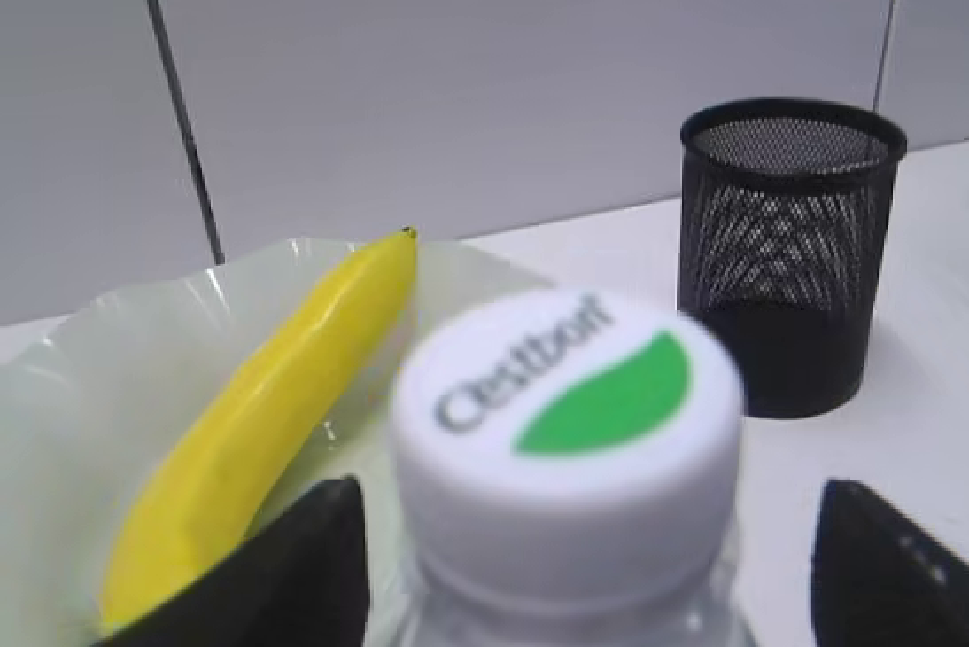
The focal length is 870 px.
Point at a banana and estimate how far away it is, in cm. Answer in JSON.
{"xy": [195, 511], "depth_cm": 25.7}
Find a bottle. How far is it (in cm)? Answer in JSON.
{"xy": [564, 422], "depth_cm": 7.5}
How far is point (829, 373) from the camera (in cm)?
33.2
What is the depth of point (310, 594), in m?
0.098
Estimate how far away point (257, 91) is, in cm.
41.4
